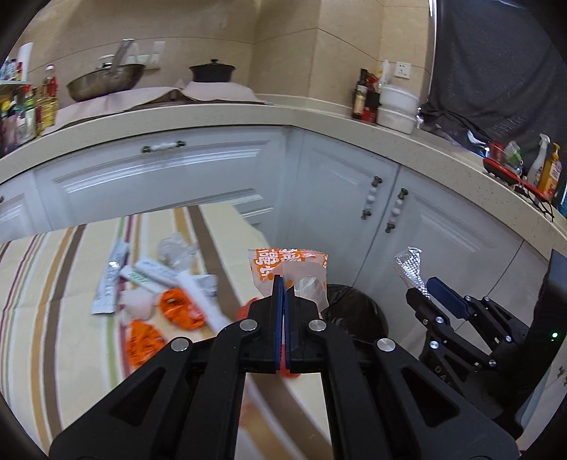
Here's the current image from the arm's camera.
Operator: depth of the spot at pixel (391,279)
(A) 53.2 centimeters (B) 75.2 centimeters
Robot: (A) 53.2 centimeters
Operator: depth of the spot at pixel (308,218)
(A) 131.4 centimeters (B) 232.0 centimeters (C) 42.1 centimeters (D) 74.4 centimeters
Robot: (D) 74.4 centimeters
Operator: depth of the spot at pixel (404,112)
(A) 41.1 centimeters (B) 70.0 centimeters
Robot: (B) 70.0 centimeters
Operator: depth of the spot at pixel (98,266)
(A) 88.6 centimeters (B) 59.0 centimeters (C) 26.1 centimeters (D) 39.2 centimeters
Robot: (C) 26.1 centimeters
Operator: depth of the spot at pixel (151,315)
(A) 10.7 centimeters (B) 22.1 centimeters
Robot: (B) 22.1 centimeters
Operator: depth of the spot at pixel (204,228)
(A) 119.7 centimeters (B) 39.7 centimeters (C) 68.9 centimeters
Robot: (B) 39.7 centimeters
